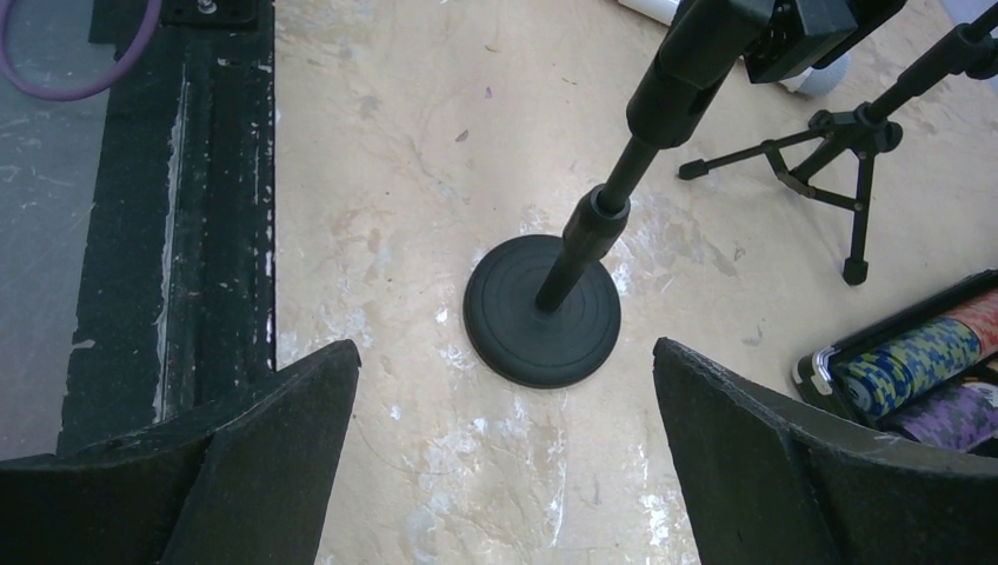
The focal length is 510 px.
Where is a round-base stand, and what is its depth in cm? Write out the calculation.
Location: (545, 347)
Edges: (473, 272), (609, 354)
Span in the image = √((609 − 473)² + (354 − 272)²) = 159 px
True span ≈ 10.8 cm
Depth = focal length × true span ÷ span in the image = 510 × 10.8 ÷ 159 = 34.6 cm
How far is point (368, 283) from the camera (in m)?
0.350
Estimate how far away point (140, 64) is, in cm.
37.6
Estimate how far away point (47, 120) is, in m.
0.349
